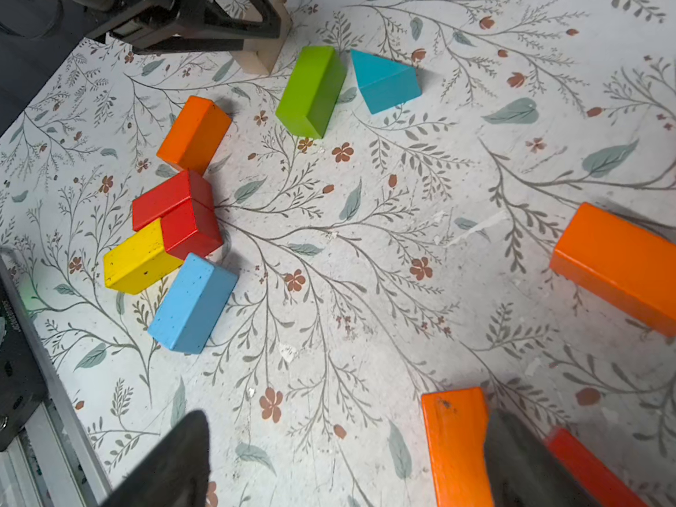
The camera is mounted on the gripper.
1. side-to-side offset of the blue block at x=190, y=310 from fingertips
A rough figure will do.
11 centimeters to the left
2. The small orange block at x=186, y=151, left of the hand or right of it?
left
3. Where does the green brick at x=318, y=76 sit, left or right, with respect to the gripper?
left
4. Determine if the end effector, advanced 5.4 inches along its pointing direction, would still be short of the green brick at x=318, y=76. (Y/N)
Y
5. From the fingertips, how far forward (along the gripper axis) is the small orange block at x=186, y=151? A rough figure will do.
25 centimeters
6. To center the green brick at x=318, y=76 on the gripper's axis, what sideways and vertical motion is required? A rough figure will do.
3 centimeters to the left, 4 centimeters up
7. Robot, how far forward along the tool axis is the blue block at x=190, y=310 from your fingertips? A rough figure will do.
14 centimeters
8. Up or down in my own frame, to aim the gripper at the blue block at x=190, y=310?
down
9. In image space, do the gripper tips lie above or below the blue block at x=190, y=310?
below
